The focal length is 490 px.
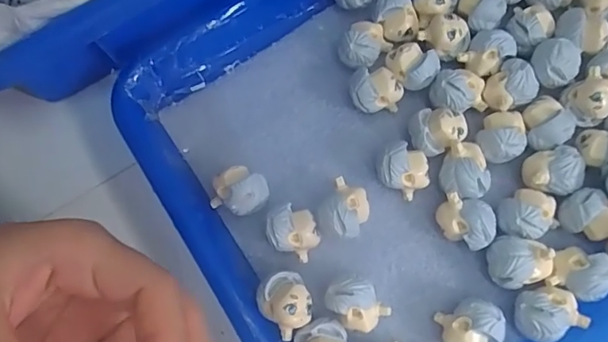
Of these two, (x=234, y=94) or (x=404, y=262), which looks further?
(x=234, y=94)

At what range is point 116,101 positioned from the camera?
0.260m

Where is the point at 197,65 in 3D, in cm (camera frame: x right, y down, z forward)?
(-6.1, -6.0, 28.1)

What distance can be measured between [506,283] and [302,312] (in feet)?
0.313

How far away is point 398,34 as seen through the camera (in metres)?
0.269

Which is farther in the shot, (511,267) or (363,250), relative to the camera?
(363,250)

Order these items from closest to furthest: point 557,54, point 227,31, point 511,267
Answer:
point 511,267
point 557,54
point 227,31

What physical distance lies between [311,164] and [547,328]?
0.444 ft

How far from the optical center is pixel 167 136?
0.272 m

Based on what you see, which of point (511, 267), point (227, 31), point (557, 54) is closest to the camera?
point (511, 267)

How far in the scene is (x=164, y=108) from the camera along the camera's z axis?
10.97 inches

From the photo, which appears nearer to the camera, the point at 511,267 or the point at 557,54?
the point at 511,267

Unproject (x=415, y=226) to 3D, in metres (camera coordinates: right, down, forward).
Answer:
(0.057, 0.029, 0.252)

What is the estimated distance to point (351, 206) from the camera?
234 millimetres

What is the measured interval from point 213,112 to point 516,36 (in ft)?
0.553

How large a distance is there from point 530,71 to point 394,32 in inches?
2.91

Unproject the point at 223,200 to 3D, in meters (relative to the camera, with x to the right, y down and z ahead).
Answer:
(-0.040, 0.014, 0.245)

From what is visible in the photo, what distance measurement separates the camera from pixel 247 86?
280mm

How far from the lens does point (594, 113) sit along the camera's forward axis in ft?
0.789

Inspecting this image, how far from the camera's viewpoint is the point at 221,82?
283 millimetres

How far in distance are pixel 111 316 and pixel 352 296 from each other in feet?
0.326

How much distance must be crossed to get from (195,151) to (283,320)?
0.104m

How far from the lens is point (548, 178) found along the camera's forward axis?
235 mm
